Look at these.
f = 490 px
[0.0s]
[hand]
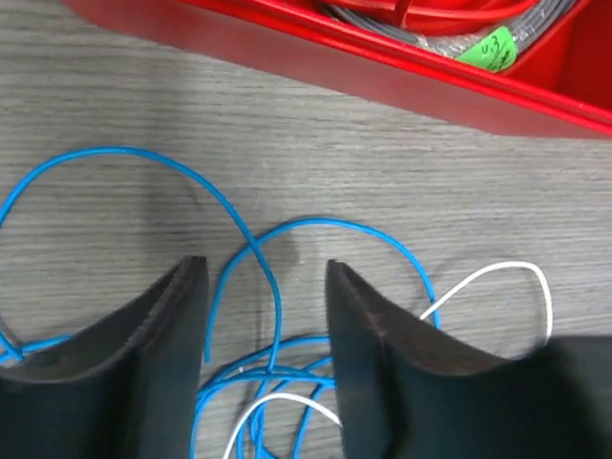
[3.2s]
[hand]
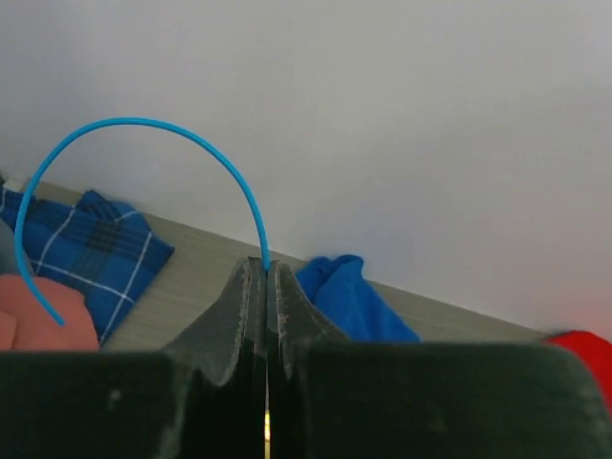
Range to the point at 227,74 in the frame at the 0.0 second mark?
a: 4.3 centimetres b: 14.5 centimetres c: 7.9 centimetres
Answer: b: 14.5 centimetres
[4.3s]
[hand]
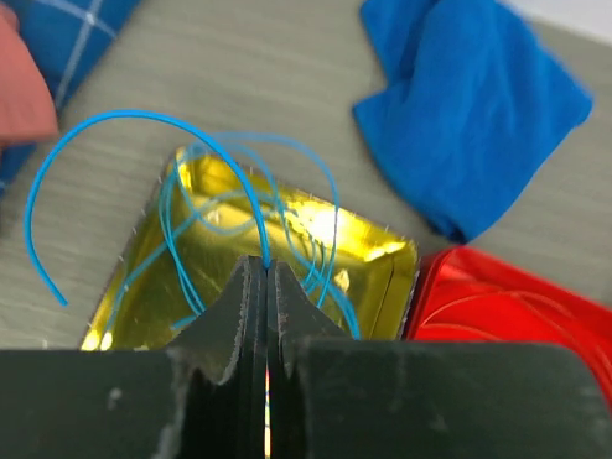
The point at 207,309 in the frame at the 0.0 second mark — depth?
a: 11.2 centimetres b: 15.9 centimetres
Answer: b: 15.9 centimetres
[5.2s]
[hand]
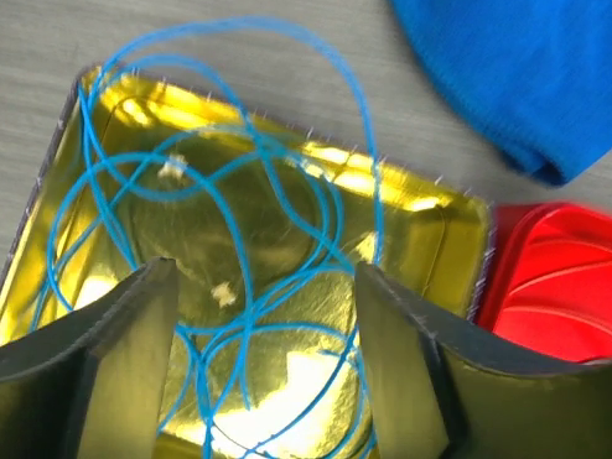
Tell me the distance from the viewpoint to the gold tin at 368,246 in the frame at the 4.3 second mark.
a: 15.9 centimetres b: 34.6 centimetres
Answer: b: 34.6 centimetres
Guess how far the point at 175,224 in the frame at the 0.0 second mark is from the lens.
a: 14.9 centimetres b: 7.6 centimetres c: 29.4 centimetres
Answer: a: 14.9 centimetres
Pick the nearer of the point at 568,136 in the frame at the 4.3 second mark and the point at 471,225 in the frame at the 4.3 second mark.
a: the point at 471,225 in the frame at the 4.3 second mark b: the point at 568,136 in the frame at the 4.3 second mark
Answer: a: the point at 471,225 in the frame at the 4.3 second mark
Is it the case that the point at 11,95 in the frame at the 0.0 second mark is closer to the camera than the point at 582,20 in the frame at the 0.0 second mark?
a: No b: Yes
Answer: b: Yes
